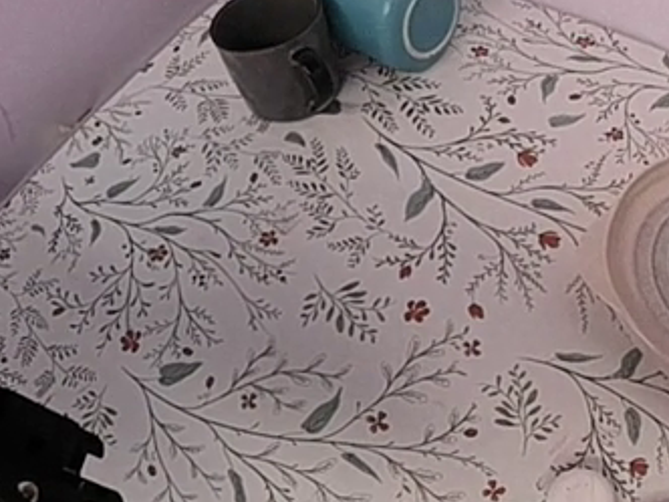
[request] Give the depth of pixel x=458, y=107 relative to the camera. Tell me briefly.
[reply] Approximately 54.1 cm.
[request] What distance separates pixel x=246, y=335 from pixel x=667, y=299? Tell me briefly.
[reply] Close to 28.2 cm.
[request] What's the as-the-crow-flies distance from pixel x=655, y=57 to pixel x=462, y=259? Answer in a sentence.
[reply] I get 26.4 cm.
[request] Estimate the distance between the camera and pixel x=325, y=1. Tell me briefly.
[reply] 54.0 cm.
